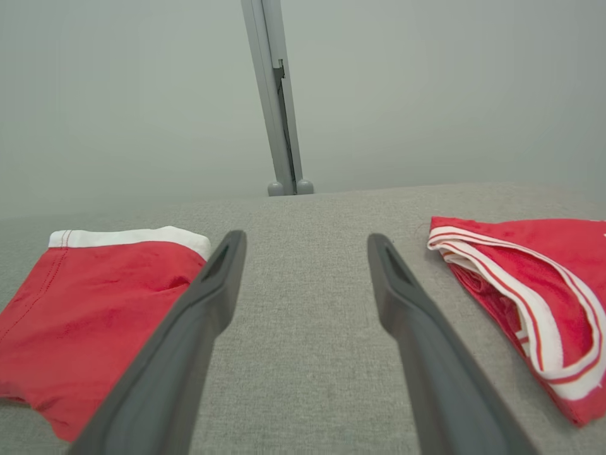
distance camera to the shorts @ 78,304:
25.0 cm
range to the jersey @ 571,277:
21.8 cm
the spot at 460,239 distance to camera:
26.6 cm
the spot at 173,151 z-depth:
71.3 cm
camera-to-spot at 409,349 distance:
7.3 cm
